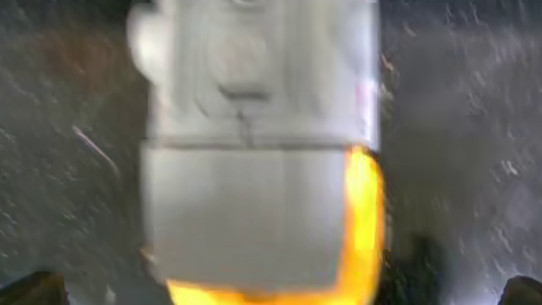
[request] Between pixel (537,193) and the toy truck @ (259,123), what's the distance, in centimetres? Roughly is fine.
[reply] Around 10cm.
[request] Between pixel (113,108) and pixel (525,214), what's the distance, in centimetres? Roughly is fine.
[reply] Around 14cm.
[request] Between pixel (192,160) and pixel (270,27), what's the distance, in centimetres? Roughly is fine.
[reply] Around 3cm.
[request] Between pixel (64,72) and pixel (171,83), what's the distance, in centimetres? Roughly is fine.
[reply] Around 9cm.
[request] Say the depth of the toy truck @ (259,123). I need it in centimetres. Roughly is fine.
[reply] Around 9cm.
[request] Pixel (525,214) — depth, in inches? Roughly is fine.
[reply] Around 5in.
